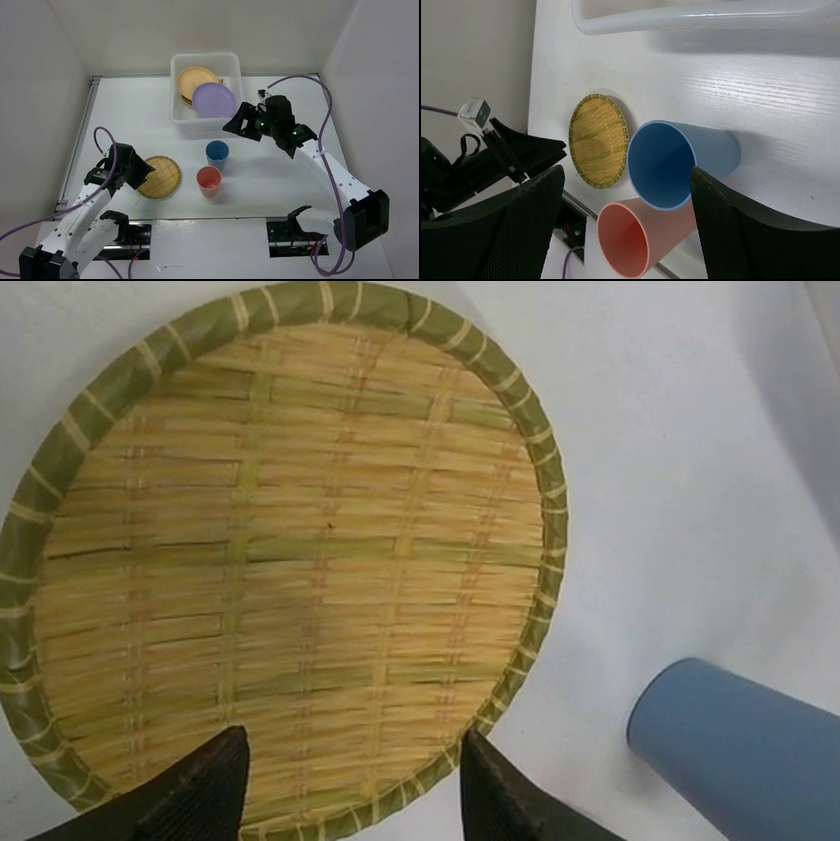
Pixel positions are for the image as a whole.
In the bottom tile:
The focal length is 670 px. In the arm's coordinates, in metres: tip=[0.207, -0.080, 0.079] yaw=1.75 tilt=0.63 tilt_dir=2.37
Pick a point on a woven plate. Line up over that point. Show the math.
Woven plate: at (282, 555)
Spot straight below the gripper: (245, 624)
Gap right in the picture ≈ 0.013 m
Gap up in the picture ≈ 0.019 m
Picture right, in the arm's axes = (cos(yaw), sin(yaw)) = (cos(1.75), sin(1.75)) = (-0.178, 0.984)
Picture up, in the arm's axes = (-sin(yaw), cos(yaw)) = (-0.984, -0.178)
Move = gap right × picture right + gap up × picture up = 0.013 × (-0.178, 0.984) + 0.019 × (-0.984, -0.178) = (-0.021, 0.009) m
Target = tip + move = (0.207, -0.080) + (-0.021, 0.009) = (0.186, -0.071) m
Distance to move = √((-0.021)² + 0.009²) = 0.023 m
Lined up to begin with (within 0.02 m)? 0.023 ≥ 0.02, so no
